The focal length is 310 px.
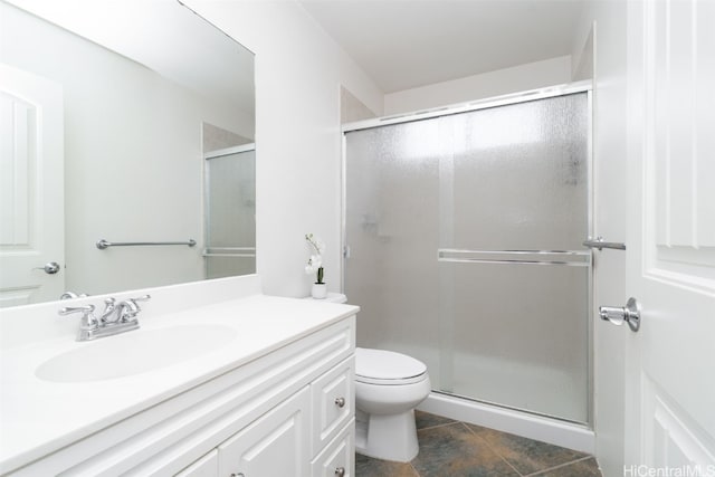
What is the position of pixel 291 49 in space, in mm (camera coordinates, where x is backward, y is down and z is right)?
(-1779, -1075, -378)

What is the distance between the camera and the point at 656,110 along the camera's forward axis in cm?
52

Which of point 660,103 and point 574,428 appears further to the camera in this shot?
point 574,428

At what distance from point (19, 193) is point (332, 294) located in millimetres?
1449

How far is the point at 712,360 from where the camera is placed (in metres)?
0.37

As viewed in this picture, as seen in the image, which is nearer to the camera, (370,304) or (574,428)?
(574,428)

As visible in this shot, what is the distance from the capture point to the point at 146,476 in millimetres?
539

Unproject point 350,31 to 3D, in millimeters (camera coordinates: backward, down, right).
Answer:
(-2088, -1381, -49)

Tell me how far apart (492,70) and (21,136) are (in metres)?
2.91

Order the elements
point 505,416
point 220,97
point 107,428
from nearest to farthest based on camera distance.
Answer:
point 107,428
point 220,97
point 505,416

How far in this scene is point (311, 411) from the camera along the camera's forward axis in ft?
3.13

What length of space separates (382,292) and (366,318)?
24 centimetres

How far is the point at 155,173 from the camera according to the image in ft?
3.73

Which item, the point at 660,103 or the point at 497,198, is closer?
the point at 660,103

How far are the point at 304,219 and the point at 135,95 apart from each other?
39.5 inches

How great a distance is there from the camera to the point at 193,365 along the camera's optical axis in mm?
666

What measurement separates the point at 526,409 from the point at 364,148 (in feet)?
6.28

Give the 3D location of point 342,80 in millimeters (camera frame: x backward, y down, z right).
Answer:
(-2316, -1168, -112)

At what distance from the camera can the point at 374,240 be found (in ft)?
7.29

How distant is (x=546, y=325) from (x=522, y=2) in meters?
1.86

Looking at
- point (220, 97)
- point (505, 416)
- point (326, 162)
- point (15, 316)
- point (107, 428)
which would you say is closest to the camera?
point (107, 428)

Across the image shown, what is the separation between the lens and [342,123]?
7.55 ft

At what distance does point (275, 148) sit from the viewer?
5.41 feet
